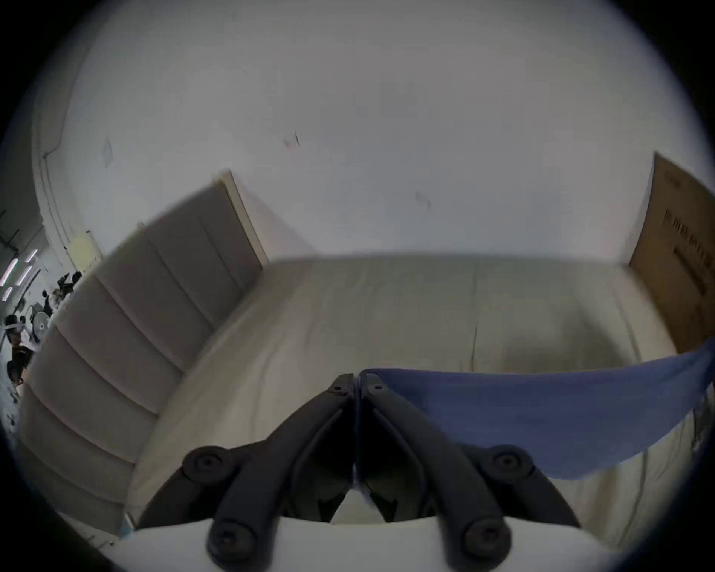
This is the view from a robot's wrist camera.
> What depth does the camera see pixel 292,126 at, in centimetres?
approx. 46.4 cm
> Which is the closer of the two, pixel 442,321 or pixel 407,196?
pixel 442,321
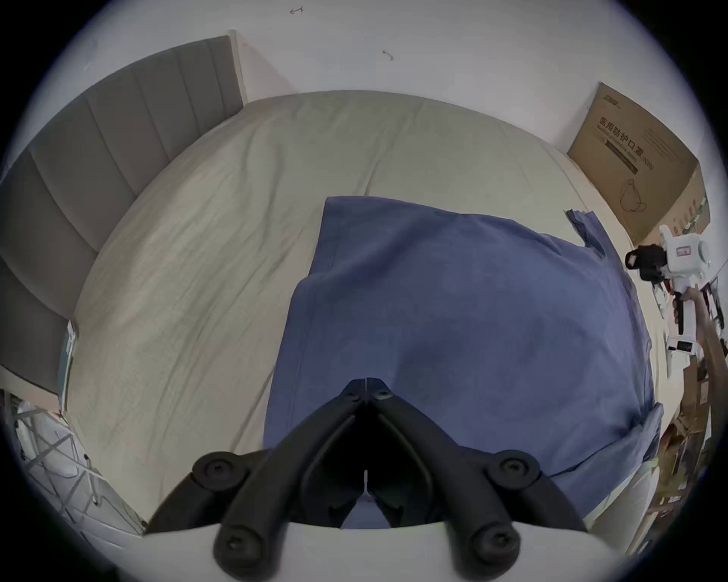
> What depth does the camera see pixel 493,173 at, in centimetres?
approx. 30.2 cm
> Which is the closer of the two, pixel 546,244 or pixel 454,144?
pixel 546,244
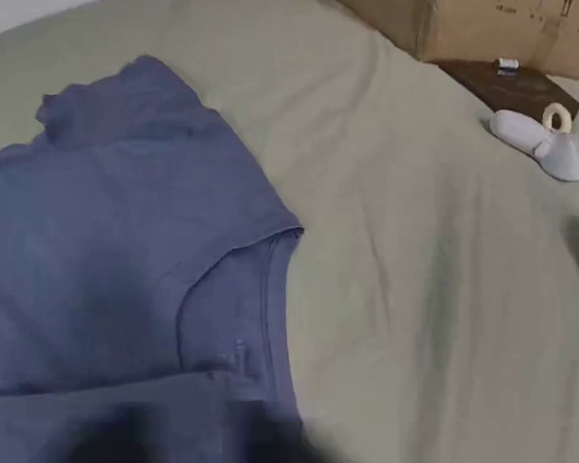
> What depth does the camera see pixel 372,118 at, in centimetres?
approx. 37.8 cm
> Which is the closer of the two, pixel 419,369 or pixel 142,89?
pixel 419,369
